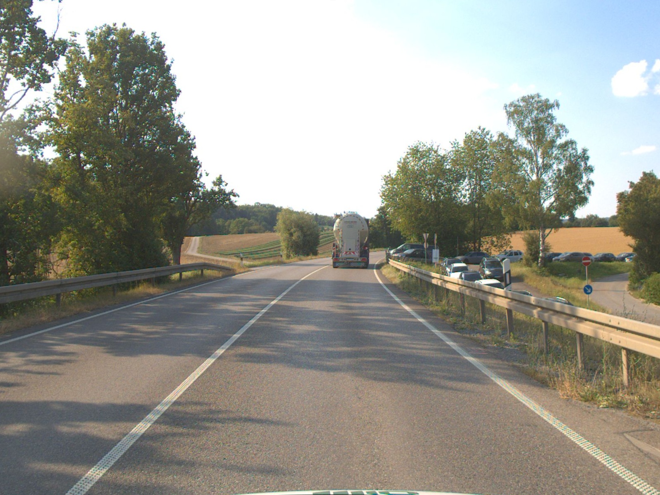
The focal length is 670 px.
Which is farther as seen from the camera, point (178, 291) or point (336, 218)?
point (336, 218)

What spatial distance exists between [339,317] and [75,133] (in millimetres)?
15562

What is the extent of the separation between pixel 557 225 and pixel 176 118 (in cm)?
3846

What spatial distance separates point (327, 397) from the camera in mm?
6728

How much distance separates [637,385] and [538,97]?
2185 inches

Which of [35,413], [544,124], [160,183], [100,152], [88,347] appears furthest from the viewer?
[544,124]

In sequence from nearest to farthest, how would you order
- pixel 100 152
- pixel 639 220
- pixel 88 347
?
pixel 88 347, pixel 100 152, pixel 639 220

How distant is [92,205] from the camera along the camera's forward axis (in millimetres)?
21908

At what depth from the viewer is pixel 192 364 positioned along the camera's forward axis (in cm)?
858

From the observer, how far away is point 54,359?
9.00m

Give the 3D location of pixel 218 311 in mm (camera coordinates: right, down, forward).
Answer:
(-2603, 1423, 15535)

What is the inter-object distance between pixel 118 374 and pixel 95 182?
24.4 meters

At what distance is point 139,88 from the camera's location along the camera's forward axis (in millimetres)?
28955

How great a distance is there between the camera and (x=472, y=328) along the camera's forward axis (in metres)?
12.7

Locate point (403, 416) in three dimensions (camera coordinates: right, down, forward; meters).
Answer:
(0.66, 1.44, 5.97)

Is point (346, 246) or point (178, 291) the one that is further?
point (346, 246)

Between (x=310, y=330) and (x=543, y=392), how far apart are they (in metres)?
5.71

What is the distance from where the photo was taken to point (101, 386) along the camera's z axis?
23.8 ft

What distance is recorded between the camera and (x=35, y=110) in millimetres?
24849

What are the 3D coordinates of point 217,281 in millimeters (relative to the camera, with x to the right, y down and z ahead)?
(-4722, 1380, 28014)

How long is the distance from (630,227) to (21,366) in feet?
181

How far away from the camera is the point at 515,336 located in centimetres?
1138

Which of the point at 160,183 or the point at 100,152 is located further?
the point at 160,183
